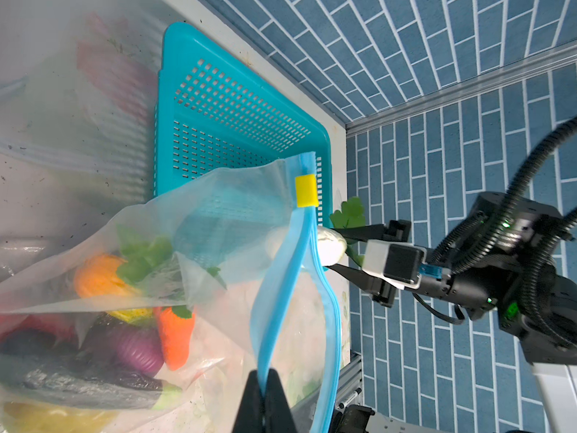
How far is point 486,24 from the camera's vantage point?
56.9cm

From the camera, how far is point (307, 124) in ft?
1.569

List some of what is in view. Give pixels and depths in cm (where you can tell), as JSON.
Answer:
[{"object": "zip-top bag", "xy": [223, 209]}, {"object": "basket", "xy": [242, 106], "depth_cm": 39.1}]

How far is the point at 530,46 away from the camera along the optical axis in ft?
2.114

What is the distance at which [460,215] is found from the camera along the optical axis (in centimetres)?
73.5

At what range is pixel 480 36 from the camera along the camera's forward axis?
0.599 m

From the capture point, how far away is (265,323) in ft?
0.296

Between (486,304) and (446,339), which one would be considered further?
(446,339)

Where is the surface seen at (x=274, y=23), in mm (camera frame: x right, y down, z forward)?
(-32, -341, 500)

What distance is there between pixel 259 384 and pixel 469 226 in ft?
0.926

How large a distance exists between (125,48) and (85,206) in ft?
0.661

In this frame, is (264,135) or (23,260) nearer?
(23,260)

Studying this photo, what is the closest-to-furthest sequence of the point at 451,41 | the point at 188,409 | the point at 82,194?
the point at 82,194, the point at 188,409, the point at 451,41

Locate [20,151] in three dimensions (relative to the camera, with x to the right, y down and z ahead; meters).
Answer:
(-0.267, -0.062, 0.222)

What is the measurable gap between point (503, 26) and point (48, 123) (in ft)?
2.613

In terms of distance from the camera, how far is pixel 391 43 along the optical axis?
0.585 metres

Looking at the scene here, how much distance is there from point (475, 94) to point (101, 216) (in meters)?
0.899

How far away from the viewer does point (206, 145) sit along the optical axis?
402 millimetres
